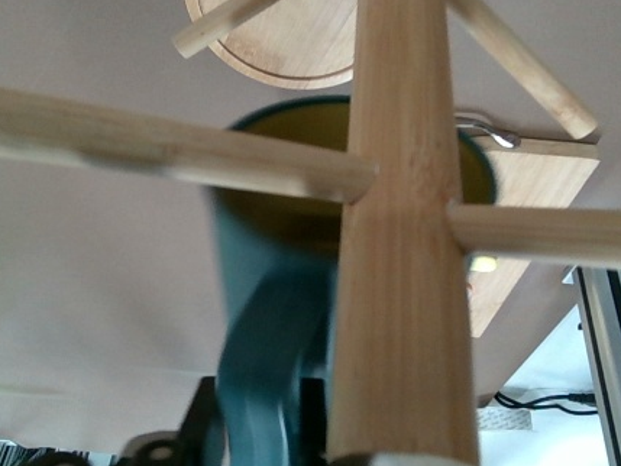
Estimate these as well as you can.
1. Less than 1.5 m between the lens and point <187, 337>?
yes
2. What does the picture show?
A close-up of a pale wooden post with pegs sticking out, with a teal mug with a yellowish inside behind it and wooden boards on a light surface.
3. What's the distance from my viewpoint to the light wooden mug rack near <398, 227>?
0.098 m
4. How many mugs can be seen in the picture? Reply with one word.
One
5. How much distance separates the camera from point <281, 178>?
0.098 m
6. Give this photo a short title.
Mug behind a wooden rack
